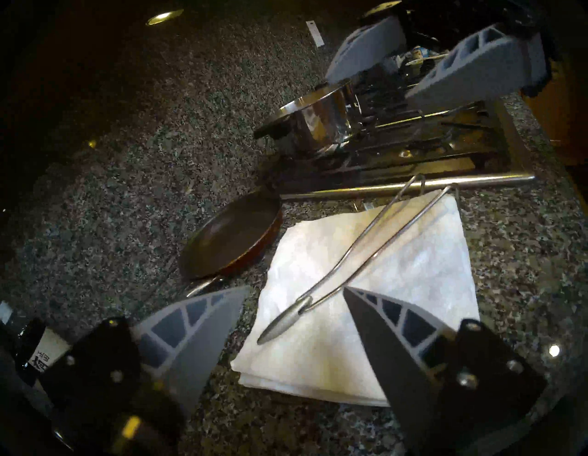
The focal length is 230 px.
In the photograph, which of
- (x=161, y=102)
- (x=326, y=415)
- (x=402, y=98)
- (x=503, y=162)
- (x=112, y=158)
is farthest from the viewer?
(x=402, y=98)

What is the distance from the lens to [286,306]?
0.633 ft

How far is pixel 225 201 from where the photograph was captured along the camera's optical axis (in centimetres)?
54.3

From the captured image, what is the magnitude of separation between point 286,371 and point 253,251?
0.18m

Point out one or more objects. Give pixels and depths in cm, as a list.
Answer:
- napkin [331,337]: 15.1 cm

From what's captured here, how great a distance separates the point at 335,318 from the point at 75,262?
43.1 cm

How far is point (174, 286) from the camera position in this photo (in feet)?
1.32

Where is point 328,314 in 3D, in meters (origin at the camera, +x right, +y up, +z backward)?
(0.027, -0.065, -0.167)

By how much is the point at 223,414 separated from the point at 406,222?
9.53 inches

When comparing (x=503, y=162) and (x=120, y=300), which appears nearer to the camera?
(x=503, y=162)

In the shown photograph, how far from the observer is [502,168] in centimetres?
23.2

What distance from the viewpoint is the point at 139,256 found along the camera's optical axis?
1.321ft

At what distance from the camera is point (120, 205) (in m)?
0.37

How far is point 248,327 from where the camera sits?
9.94 inches

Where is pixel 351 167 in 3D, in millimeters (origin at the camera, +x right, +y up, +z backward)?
(95, 100, -358)

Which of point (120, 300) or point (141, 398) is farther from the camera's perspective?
point (120, 300)

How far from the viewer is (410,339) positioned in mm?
74

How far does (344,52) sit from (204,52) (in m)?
0.52
